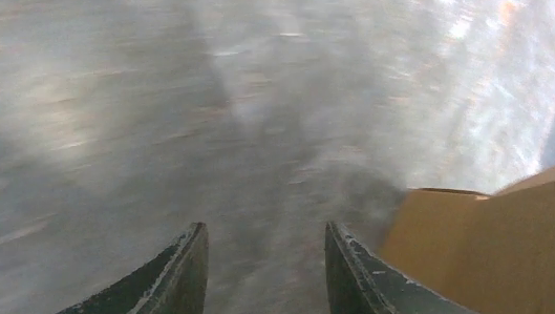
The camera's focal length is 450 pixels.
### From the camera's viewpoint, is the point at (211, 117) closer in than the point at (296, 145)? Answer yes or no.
Yes

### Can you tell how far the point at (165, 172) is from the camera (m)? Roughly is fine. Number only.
0.15

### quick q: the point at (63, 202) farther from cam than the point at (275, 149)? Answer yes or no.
No

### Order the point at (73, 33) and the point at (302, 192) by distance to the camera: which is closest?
point at (73, 33)

